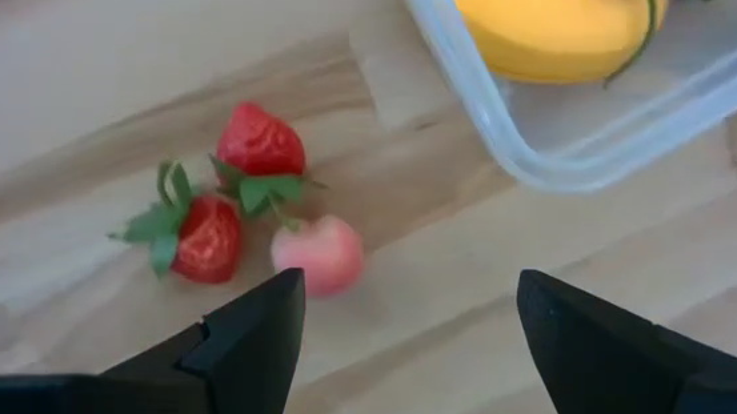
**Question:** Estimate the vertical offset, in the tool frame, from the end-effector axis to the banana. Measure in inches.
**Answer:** 2.6 up

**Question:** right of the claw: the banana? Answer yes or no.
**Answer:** yes

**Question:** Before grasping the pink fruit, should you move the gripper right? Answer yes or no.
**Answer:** no

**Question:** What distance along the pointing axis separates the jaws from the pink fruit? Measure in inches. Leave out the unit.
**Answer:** 1.8

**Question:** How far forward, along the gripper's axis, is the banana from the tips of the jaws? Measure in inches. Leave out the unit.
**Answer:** 2.9

